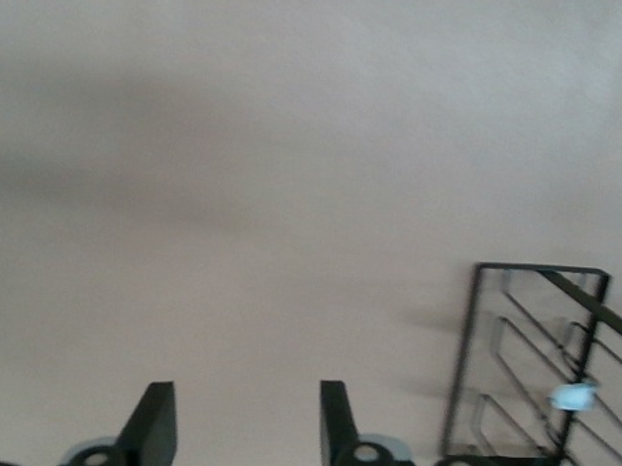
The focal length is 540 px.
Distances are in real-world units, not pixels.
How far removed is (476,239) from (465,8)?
0.209 metres

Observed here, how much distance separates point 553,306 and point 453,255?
122 mm

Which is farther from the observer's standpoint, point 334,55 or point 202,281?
point 202,281

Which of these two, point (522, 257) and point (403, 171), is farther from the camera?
point (522, 257)

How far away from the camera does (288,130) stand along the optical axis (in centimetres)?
46.9

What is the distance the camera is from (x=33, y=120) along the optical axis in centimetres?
44.4

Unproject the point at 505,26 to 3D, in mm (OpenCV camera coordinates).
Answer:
(167, -177, 458)

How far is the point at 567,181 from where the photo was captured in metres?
0.509

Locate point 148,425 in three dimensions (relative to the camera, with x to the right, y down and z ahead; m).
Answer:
(-0.041, 0.048, 0.135)

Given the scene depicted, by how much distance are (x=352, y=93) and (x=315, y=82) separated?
3.4cm

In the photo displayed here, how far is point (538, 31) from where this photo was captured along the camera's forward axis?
18.19 inches

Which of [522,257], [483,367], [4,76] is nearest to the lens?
[4,76]

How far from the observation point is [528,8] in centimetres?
45.5

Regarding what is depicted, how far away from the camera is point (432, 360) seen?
0.557 meters

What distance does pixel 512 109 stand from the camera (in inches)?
18.97

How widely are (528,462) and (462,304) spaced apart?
0.686ft

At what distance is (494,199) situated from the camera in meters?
0.508

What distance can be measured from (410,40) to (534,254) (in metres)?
0.239

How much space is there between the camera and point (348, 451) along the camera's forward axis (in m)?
0.121

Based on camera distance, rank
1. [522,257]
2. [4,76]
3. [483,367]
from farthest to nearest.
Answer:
[483,367]
[522,257]
[4,76]

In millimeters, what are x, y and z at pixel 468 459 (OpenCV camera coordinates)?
(32, 47, 114)

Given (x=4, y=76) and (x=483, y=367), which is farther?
(x=483, y=367)

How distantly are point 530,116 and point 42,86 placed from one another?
0.429 m
